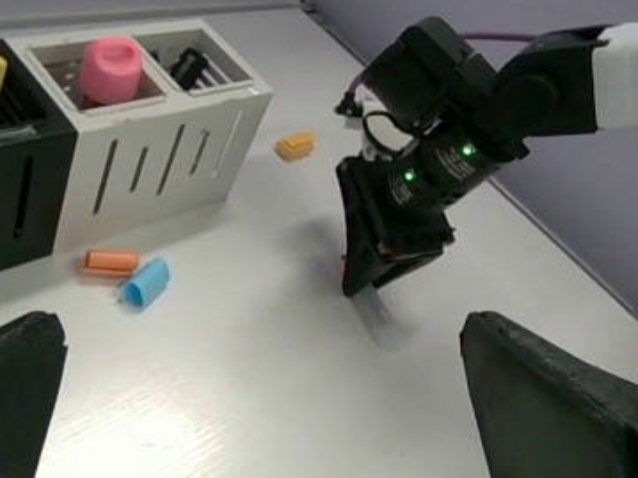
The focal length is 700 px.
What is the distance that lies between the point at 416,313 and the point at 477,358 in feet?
1.71

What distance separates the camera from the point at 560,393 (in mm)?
100

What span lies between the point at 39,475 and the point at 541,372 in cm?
39.3

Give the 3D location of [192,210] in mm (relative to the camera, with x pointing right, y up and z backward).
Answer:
(-116, 26, -632)

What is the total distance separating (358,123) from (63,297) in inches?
11.25

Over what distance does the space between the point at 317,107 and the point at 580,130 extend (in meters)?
0.42

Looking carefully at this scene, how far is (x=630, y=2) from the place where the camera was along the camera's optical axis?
2.548ft

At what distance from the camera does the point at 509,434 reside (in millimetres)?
123

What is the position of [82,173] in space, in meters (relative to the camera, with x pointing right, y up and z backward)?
(-0.168, 0.046, -0.486)

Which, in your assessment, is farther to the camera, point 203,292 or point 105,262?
point 203,292

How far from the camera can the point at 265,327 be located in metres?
0.57

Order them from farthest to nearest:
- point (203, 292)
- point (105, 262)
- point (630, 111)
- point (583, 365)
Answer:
1. point (203, 292)
2. point (105, 262)
3. point (630, 111)
4. point (583, 365)

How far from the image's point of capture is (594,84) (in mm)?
439

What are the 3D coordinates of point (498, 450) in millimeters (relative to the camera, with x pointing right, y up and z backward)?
(33, -39, -128)

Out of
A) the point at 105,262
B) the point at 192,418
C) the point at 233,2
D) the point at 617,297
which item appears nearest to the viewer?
the point at 192,418

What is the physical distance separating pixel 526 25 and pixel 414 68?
0.42 m

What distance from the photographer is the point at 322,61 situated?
923 millimetres

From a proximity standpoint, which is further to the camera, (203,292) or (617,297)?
(617,297)

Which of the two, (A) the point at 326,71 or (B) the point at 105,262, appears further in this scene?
(A) the point at 326,71

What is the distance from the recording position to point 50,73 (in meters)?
0.51

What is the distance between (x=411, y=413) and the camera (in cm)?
57.3

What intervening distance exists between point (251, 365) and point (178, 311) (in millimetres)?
72

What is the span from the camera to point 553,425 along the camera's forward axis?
102mm
